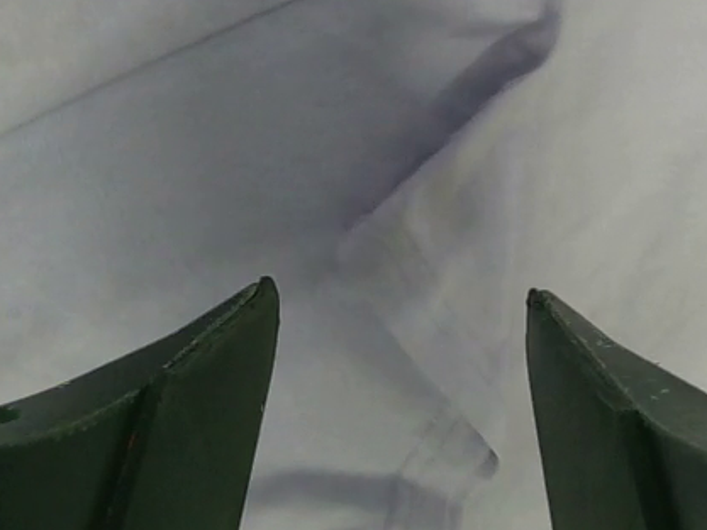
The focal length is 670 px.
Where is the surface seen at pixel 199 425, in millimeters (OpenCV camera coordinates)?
(-23, 24, 105)

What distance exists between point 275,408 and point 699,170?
0.15 metres

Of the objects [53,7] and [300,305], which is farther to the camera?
[300,305]

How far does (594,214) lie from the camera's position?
0.657 ft

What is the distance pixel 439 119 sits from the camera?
178 millimetres

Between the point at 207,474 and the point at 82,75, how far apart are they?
0.316 feet

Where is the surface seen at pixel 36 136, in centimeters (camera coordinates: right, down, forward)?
(-7.2, -3.0, 15.8)

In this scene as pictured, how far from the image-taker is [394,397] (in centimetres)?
20.7

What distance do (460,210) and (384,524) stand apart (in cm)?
10.9

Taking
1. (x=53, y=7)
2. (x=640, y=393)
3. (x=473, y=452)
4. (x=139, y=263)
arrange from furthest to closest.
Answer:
1. (x=473, y=452)
2. (x=139, y=263)
3. (x=53, y=7)
4. (x=640, y=393)

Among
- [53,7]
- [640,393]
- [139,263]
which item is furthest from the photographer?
[139,263]

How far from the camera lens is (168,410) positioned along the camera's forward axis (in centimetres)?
9.4

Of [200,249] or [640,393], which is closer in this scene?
[640,393]

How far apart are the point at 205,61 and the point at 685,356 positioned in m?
0.19

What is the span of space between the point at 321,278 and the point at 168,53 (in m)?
0.07

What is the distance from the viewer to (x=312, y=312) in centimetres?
19.0

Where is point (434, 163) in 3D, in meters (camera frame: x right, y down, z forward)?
(0.023, -0.028, 0.182)

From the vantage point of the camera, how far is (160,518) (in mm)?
92

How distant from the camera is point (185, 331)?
11.7 cm

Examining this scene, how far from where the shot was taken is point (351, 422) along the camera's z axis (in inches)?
8.14

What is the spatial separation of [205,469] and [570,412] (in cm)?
5.8

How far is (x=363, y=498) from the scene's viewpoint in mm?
218

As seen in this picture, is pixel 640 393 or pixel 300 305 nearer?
pixel 640 393
